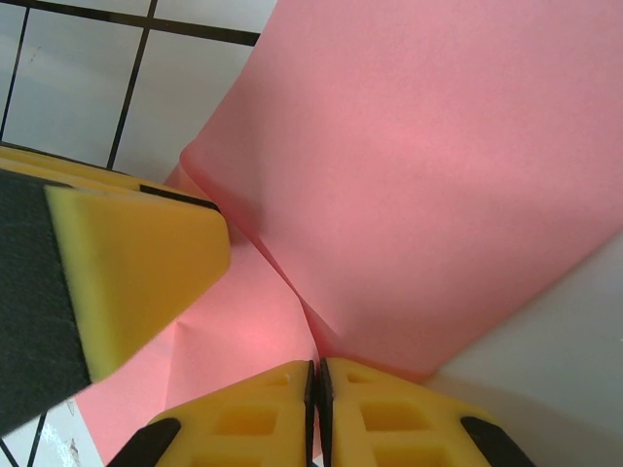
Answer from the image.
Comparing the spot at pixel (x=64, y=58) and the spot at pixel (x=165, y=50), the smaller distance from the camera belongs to the spot at pixel (x=165, y=50).
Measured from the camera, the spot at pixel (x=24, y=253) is 2.4 in away.
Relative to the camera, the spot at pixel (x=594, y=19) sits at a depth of 2.8 in.
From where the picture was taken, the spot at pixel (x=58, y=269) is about 2.4 in away.
